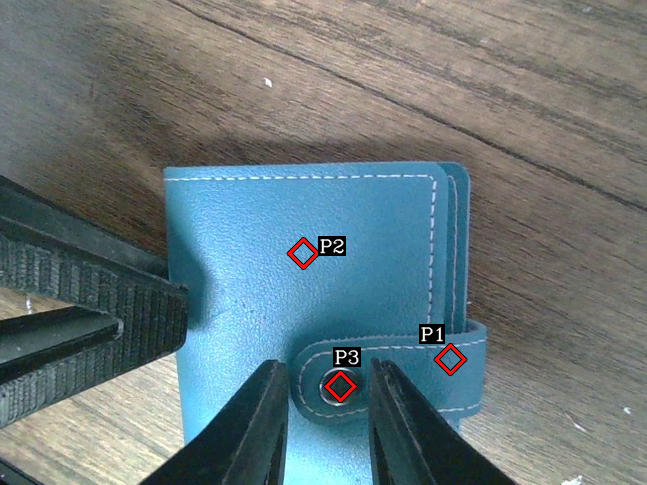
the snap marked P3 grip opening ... 1.0 cm
